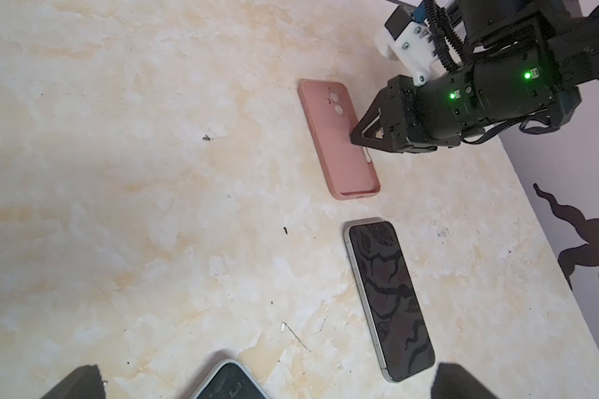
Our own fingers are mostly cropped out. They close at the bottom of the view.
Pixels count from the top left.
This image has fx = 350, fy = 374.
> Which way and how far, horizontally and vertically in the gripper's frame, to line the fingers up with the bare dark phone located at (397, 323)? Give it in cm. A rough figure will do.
The alignment correction needed for the bare dark phone located at (397, 323) in the gripper's own frame is 14 cm to the right and 19 cm down.
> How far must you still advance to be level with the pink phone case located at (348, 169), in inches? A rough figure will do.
About 13 in, forward only.
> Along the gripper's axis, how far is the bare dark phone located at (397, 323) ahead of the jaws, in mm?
About 199 mm.
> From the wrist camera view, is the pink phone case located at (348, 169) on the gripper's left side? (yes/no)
no
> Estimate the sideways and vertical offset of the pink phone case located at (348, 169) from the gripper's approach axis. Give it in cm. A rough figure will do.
The alignment correction needed for the pink phone case located at (348, 169) in the gripper's own frame is 10 cm to the right and 8 cm down.
